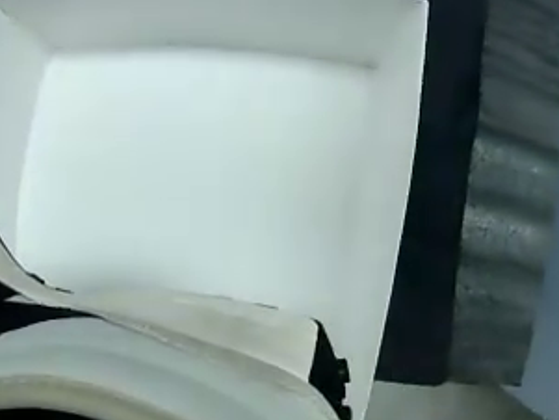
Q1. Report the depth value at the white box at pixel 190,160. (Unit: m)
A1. 0.374 metres

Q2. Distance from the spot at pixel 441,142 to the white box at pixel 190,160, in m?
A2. 0.250 metres

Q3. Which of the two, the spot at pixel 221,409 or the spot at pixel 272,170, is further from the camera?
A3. the spot at pixel 272,170

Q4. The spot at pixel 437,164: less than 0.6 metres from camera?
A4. yes

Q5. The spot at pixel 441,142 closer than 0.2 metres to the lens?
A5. no

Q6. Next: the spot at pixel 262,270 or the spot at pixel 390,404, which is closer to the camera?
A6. the spot at pixel 262,270

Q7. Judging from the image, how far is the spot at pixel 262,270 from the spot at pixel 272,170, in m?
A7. 0.095 metres

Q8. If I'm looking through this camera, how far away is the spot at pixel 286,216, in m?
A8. 0.371 metres

